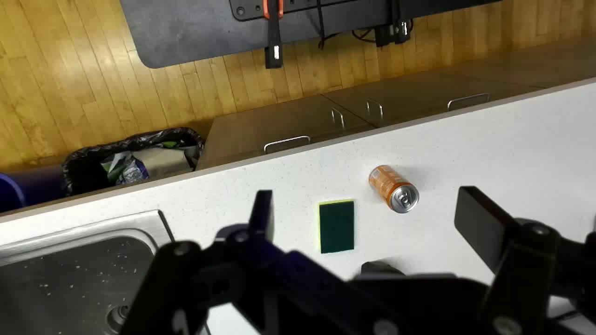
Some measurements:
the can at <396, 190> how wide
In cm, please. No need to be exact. 5 centimetres
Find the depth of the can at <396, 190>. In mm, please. 593 millimetres
